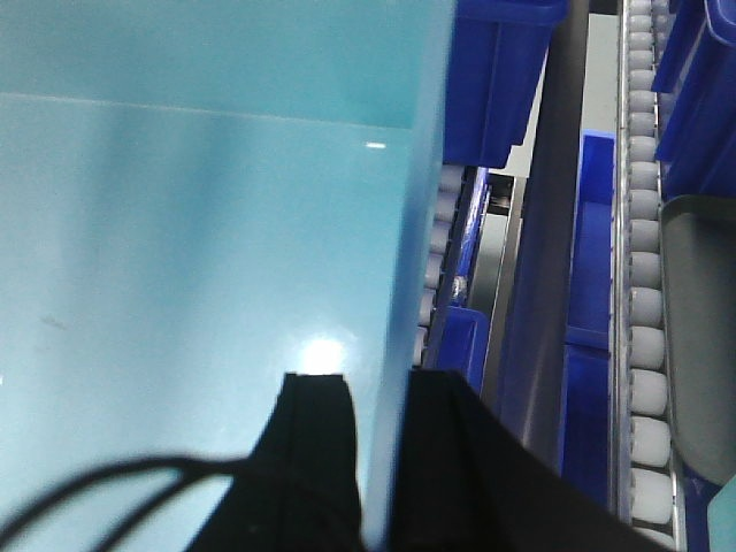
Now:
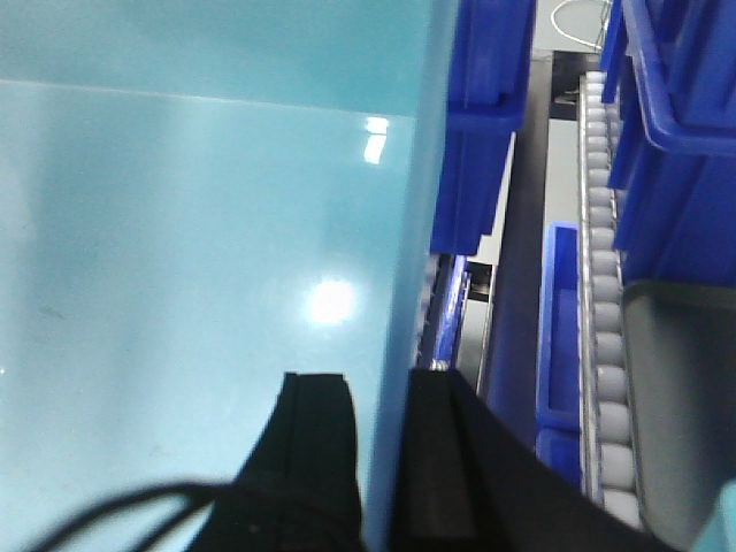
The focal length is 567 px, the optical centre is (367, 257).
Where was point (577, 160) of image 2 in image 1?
[618, 60]
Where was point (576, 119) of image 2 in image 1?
[618, 13]
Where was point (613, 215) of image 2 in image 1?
[655, 122]
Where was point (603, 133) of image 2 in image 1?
[647, 29]
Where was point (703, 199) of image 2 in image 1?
out of view
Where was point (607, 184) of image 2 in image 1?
[651, 87]
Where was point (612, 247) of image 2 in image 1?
[653, 158]
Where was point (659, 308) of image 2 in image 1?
[702, 225]
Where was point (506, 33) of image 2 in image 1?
out of view
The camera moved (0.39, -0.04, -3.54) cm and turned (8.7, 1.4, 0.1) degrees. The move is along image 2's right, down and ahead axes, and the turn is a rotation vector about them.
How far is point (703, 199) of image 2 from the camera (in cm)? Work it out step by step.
In image 1: out of view, so can't triangulate
Depth by eye ≈ 45.9 cm
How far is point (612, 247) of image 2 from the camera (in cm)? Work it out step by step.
In image 1: (653, 158)
Lens distortion: small
Corrected for the turn = (653, 158) rotated by (-8.7, -1.4, -0.1) degrees = (632, 245)
Parallax in x = 632 − 612 = 20 px
Pixels from centre = 632 − 367 = 265 px
Depth = (focal length × move right − pixels from centre × move ahead) / parallax = (567 × 0.39 − 265 × (-3.54)) / 20 = (221.13 − (-938.1)) / 20 = 1159.23 / 20 = 58.0 cm
